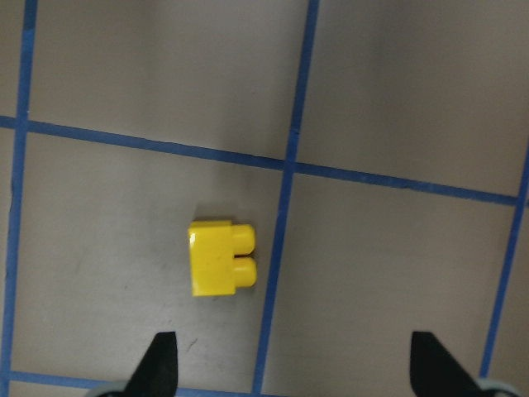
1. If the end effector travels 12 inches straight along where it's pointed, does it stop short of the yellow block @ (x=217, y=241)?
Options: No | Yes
No
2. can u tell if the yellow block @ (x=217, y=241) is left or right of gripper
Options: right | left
left
